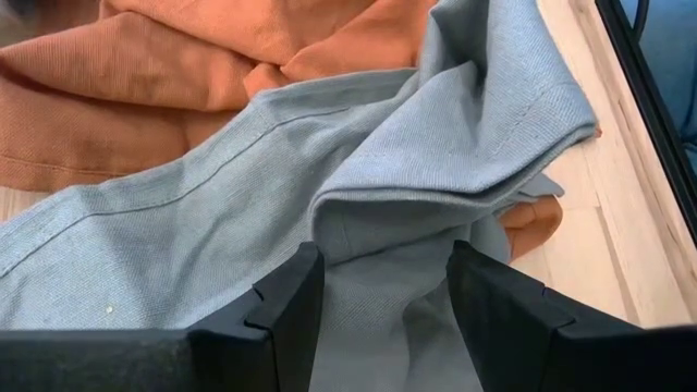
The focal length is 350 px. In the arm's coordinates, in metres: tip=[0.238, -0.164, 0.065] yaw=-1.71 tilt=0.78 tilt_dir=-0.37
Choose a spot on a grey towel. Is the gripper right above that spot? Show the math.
Grey towel: pixel (371, 162)
Where the gripper would land: (377, 266)
Offset right in the image ≈ -0.007 m
Offset up in the image ≈ 0.026 m
Image right, in the arm's axes = (cos(yaw), sin(yaw)) = (cos(-1.71), sin(-1.71)) = (-0.139, -0.990)
Image up, in the arm's axes = (-sin(yaw), cos(yaw)) = (0.990, -0.139)
Move = offset right × image right + offset up × image up = -0.007 × (-0.139, -0.990) + 0.026 × (0.990, -0.139) = (0.027, 0.003) m
New position = tip + move = (0.238, -0.164) + (0.027, 0.003) = (0.265, -0.161) m
Length of the move = √(0.027² + 0.003²) = 0.027 m
Lined up (within 0.02 m)? 0.027 ≥ 0.02, so no
